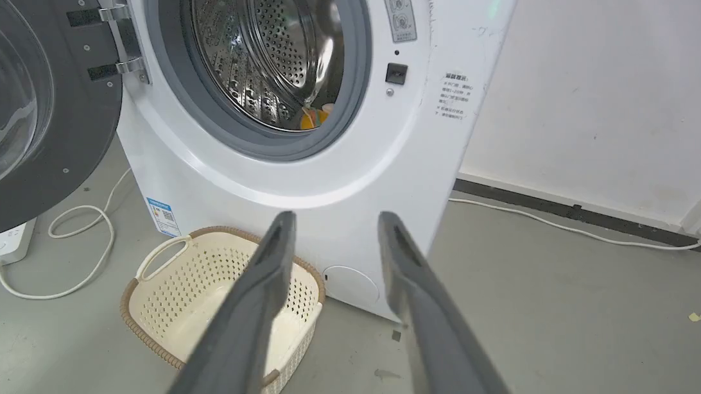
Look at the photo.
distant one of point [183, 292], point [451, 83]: Point [183, 292].
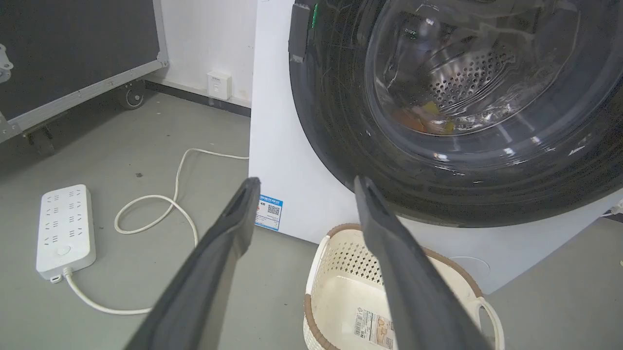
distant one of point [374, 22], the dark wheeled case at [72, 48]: The dark wheeled case at [72, 48].
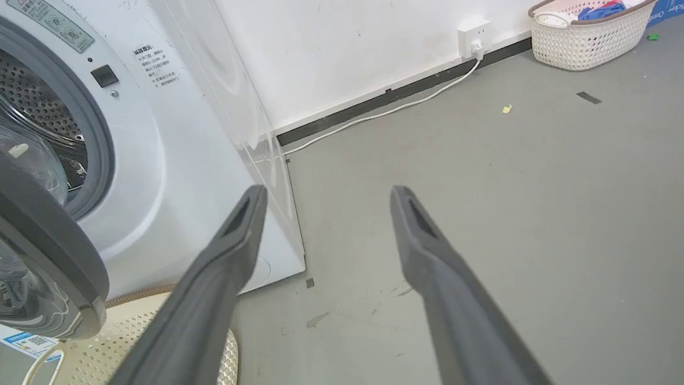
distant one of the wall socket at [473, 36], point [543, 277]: The wall socket at [473, 36].
